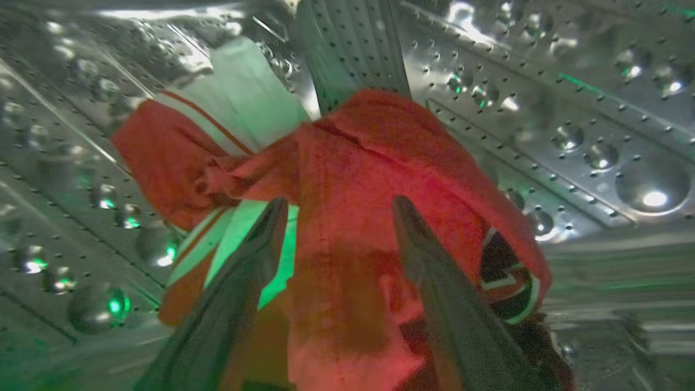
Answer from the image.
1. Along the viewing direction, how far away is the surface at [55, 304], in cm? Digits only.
21.1
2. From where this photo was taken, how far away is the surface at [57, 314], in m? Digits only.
0.213
